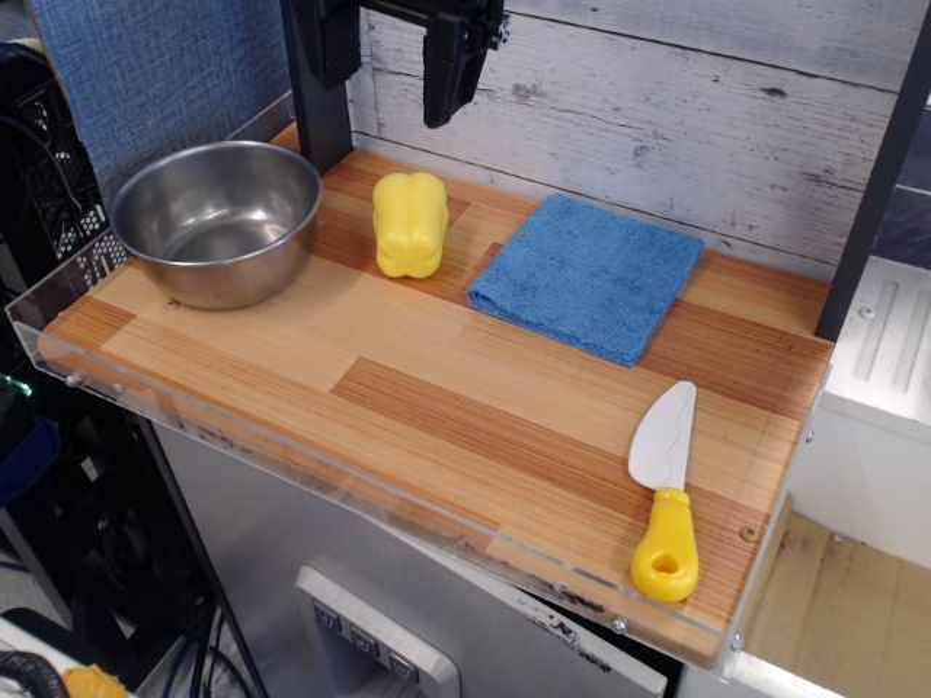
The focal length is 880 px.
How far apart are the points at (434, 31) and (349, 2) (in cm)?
4.6
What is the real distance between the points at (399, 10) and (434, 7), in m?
0.017
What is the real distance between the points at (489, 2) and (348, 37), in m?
0.082
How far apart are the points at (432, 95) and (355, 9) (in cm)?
6.0
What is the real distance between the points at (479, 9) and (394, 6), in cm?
3.5
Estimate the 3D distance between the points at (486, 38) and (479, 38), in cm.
0.3
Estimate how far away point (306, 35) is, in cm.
36.5
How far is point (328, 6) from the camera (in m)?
0.358
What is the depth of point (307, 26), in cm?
36.1
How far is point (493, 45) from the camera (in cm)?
33.3
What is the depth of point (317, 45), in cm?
36.5
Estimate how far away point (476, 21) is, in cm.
32.9
